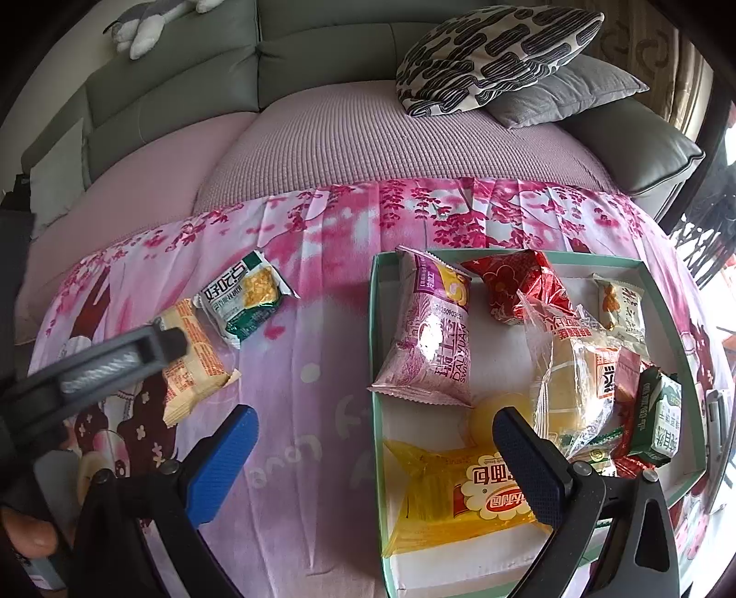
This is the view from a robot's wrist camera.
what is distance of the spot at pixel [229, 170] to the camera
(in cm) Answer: 35.0 cm
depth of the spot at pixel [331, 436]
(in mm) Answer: 166 mm
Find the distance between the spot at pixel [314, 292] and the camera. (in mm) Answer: 219 mm
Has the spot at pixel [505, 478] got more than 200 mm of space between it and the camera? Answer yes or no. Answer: no
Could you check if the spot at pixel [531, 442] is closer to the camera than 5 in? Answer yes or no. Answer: yes
